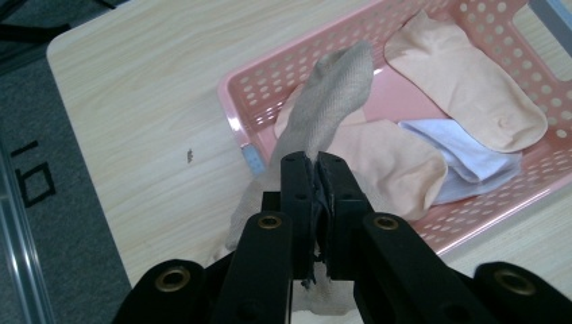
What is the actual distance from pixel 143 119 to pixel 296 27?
209 mm

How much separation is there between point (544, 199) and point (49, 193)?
125.3cm

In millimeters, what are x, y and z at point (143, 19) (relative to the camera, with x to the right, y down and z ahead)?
(-177, -177, 361)

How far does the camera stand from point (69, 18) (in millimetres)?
1109

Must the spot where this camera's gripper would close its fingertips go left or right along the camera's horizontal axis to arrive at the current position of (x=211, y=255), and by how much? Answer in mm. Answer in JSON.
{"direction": "left", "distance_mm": 88}

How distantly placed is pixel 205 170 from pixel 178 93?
0.10m

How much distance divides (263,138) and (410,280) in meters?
0.28

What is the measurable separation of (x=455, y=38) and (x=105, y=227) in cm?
104.4

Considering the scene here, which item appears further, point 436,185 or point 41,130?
point 41,130

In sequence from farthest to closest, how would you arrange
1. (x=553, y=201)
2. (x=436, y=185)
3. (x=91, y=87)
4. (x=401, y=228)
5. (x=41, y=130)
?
(x=41, y=130) > (x=91, y=87) > (x=553, y=201) > (x=436, y=185) > (x=401, y=228)

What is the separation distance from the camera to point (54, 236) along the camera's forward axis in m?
0.94

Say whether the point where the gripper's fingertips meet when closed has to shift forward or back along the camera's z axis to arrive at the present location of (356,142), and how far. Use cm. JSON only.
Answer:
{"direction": "forward", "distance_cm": 19.0}

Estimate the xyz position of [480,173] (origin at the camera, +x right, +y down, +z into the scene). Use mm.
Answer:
(181, 10, 269)

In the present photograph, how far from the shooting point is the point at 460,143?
29.8 cm

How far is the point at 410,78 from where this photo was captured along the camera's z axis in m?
0.33

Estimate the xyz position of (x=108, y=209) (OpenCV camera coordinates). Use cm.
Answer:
(-19.5, 5.2, 32.0)

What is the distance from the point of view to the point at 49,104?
3.374ft

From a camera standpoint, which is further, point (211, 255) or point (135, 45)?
point (135, 45)

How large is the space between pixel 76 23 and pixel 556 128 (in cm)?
142.7

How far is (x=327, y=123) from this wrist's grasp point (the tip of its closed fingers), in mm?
29

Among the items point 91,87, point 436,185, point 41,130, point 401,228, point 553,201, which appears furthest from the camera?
point 41,130

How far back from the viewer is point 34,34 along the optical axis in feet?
3.38

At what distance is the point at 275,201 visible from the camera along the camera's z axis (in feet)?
0.31

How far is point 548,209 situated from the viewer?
30.0 cm

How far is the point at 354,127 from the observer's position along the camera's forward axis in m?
0.31

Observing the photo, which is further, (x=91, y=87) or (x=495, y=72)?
(x=91, y=87)

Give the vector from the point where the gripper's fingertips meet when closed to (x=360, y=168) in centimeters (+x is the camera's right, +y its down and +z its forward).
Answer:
(6.7, -0.1, 18.5)
